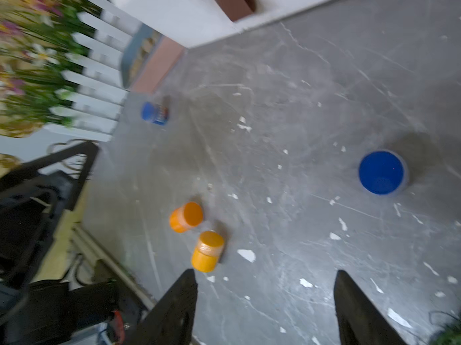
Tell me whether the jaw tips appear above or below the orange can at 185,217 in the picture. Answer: The jaw tips appear below the orange can at 185,217 in the picture.
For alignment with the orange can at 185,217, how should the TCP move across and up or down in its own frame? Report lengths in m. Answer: It's 0.100 metres to the left and 0.119 metres down.
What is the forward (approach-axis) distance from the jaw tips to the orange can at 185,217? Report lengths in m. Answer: I'd say 0.169 metres.
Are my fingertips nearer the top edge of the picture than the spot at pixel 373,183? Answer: No.
